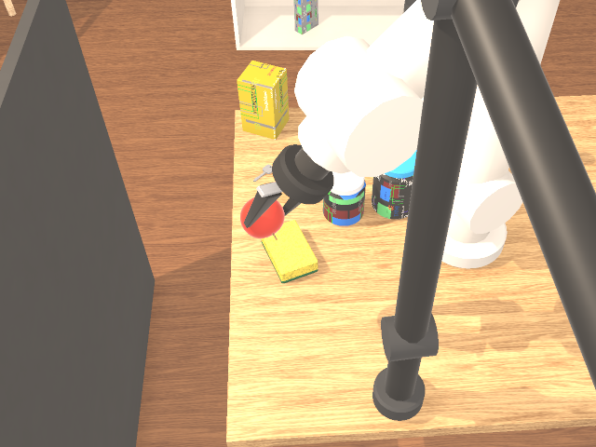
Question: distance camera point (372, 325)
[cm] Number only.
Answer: 110.2

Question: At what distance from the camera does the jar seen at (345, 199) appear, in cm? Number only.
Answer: 117.9

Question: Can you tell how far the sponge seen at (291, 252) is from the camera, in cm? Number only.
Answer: 116.5

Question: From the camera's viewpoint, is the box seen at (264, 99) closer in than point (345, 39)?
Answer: No

